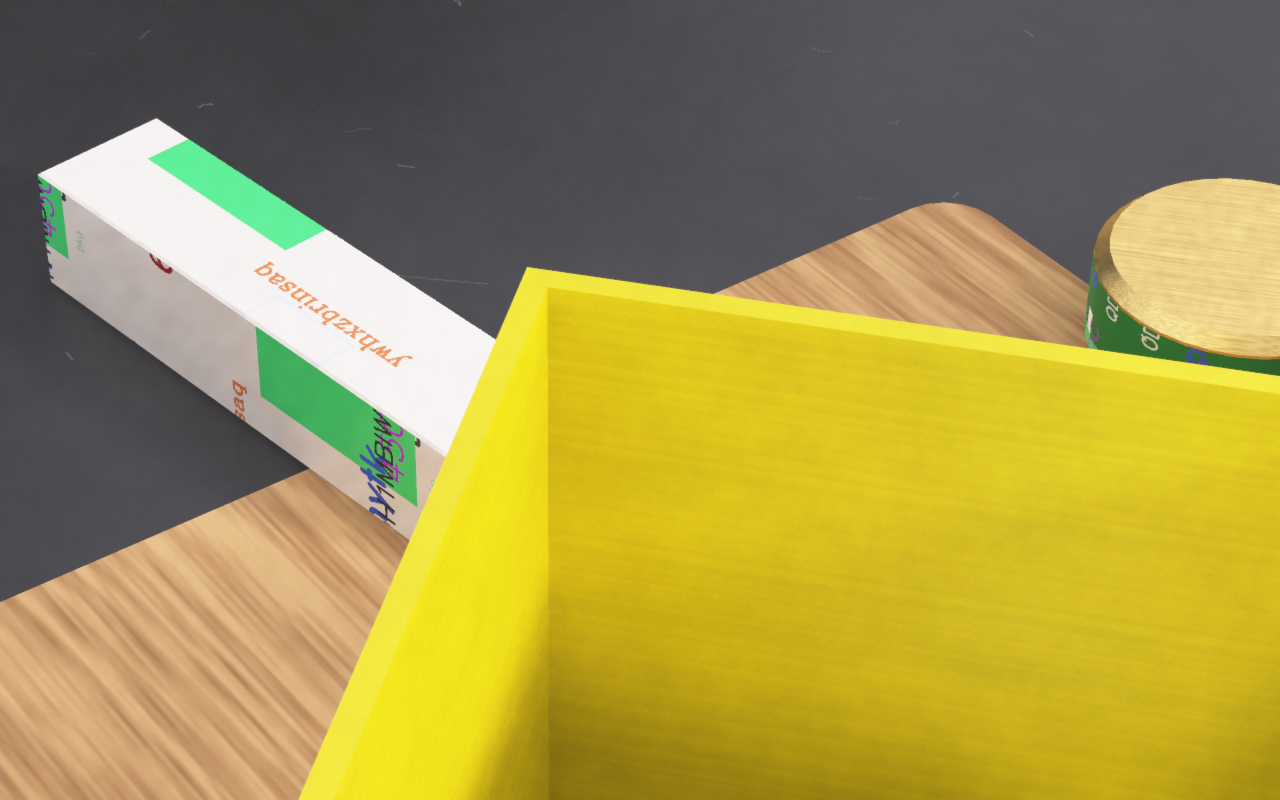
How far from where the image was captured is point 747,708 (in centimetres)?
70.6

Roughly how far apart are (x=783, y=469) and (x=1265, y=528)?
10.1 cm

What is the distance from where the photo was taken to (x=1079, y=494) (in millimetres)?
648

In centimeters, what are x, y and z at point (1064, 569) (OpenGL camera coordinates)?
(9.0, -3.6, -66.1)

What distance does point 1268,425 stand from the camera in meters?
0.627

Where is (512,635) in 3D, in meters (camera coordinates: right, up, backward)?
(-0.027, -0.050, -0.664)

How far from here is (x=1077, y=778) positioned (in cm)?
69.7

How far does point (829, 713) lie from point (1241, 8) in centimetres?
44.7

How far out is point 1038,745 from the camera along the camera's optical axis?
2.276 ft

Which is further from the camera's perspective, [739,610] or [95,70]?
[95,70]

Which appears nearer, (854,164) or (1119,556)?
(1119,556)

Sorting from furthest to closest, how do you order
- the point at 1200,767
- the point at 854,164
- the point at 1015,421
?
the point at 854,164 > the point at 1200,767 > the point at 1015,421

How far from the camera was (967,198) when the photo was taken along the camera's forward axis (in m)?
0.973

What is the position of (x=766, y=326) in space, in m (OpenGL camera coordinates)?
(0.026, 0.015, -0.639)

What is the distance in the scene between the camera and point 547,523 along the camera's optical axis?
0.685m

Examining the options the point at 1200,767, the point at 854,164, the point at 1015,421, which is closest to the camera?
the point at 1015,421

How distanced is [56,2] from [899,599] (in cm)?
48.9

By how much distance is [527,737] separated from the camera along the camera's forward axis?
2.294ft

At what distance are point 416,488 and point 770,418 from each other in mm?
193

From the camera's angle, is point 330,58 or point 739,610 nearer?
point 739,610

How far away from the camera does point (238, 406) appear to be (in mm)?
877

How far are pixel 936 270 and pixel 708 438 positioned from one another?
295 mm

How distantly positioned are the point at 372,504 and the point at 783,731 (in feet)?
0.588
